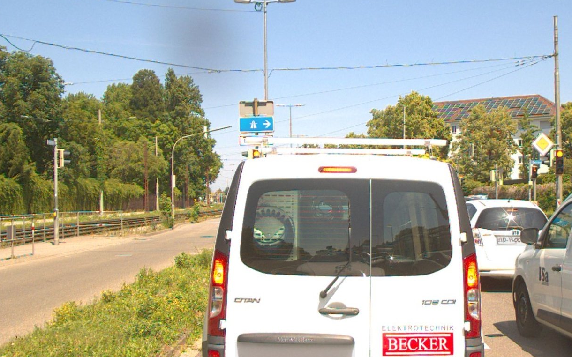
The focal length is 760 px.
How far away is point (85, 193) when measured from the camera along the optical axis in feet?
243

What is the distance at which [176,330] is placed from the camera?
789 centimetres

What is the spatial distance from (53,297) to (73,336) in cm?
520

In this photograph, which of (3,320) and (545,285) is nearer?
(545,285)

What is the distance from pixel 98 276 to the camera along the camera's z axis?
15701mm

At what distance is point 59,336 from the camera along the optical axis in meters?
7.14

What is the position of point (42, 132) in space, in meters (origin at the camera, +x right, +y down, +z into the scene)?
(-22.20, -4.01, 71.11)

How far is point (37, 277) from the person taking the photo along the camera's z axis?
1587 centimetres

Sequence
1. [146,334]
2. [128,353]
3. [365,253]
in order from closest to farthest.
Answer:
[365,253]
[128,353]
[146,334]

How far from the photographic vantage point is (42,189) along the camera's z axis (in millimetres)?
61556

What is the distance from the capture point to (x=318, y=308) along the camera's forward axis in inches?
171

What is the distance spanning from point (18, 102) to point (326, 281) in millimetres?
67752

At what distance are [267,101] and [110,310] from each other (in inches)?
788

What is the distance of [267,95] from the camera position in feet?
94.3

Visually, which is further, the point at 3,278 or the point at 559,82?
the point at 559,82

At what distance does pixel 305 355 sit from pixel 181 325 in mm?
4059

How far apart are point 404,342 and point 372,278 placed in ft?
1.33

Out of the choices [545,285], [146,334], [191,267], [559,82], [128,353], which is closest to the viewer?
[128,353]

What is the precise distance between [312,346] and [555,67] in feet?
127

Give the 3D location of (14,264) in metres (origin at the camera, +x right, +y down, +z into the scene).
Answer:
(-6.78, 2.05, 19.42)

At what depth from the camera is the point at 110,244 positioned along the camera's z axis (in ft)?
92.5

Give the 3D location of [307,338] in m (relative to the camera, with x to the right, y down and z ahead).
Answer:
(0.12, 0.88, 4.33)
